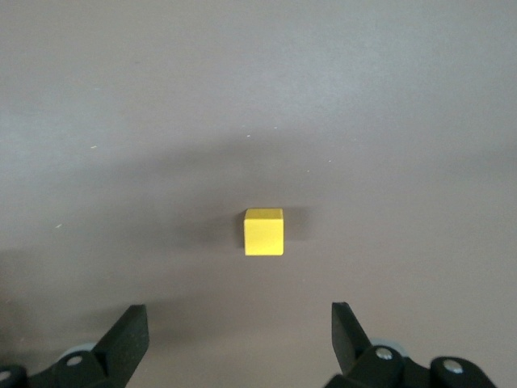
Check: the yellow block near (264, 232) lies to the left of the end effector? no
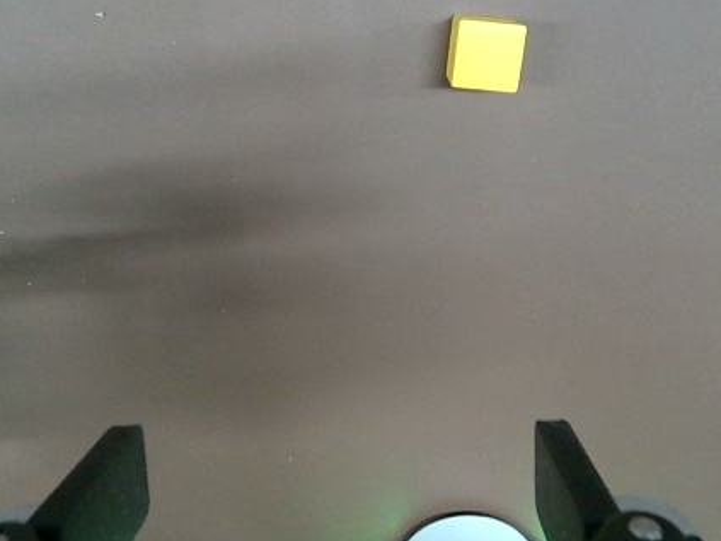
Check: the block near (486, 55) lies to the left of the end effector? no
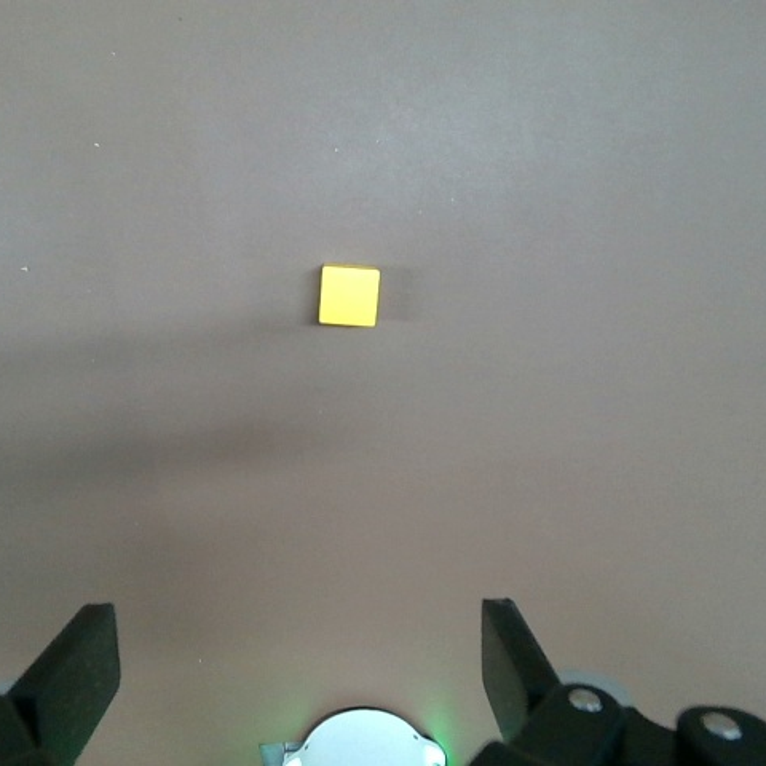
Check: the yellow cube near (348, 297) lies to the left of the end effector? no
